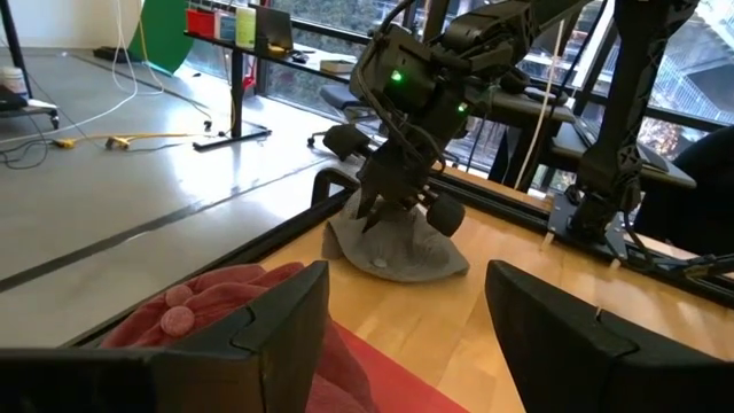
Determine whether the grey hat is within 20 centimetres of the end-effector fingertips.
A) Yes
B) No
B) No
